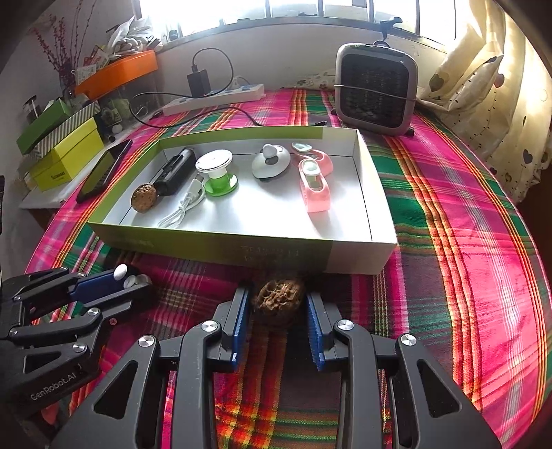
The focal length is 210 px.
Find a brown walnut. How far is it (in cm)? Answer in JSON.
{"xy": [279, 302], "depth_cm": 9.7}
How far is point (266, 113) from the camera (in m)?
0.33
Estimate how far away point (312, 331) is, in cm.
8.6
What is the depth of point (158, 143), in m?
0.22
